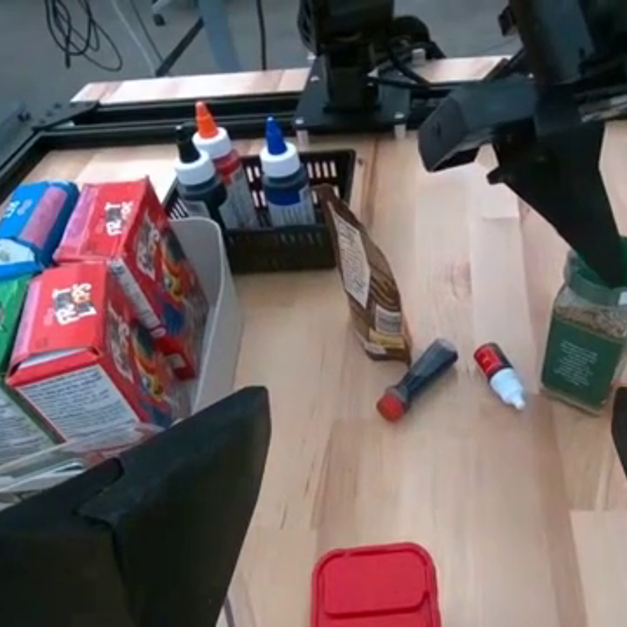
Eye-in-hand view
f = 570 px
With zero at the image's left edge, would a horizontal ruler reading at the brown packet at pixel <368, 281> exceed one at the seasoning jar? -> no
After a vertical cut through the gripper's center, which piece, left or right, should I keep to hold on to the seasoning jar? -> right
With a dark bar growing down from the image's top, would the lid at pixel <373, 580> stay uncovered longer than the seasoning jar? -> yes
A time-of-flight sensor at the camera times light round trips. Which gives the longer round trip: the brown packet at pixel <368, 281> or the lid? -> the brown packet
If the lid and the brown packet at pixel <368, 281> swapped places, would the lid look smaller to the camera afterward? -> yes
